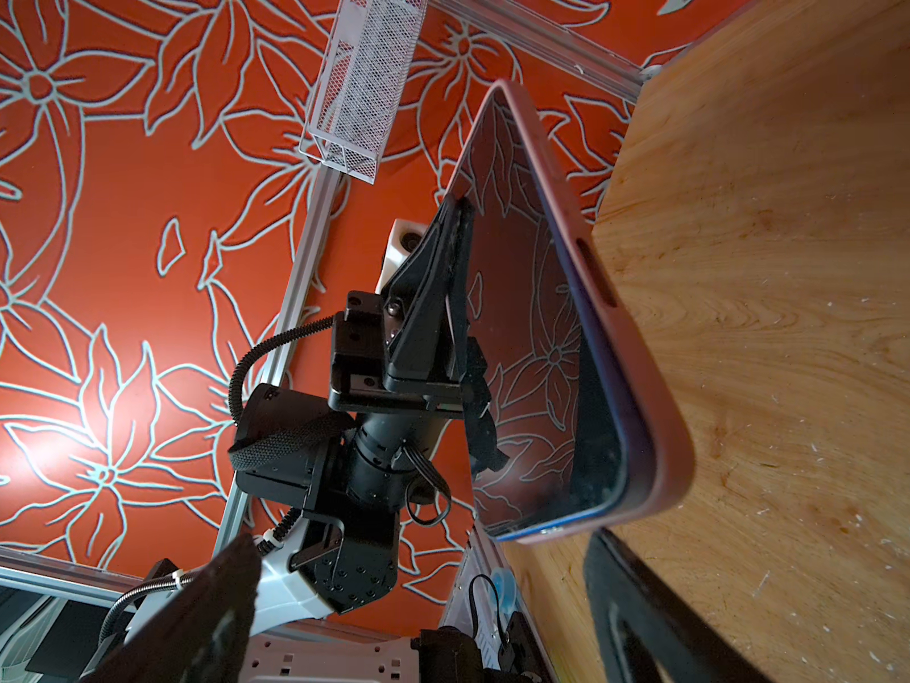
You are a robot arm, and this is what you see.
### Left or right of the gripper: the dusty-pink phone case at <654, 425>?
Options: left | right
right

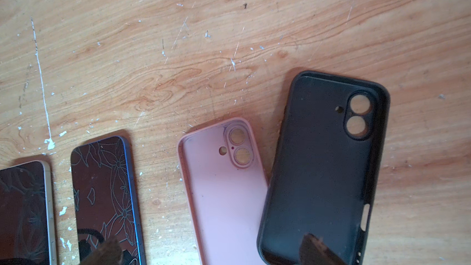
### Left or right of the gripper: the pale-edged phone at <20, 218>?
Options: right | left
left

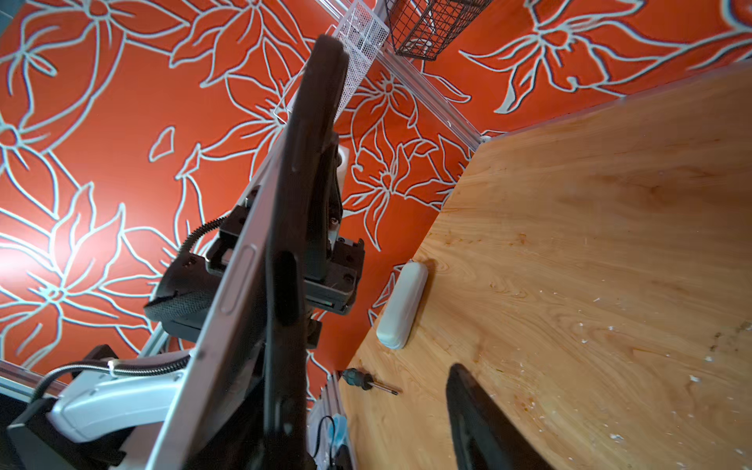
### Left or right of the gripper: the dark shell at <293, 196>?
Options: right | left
left

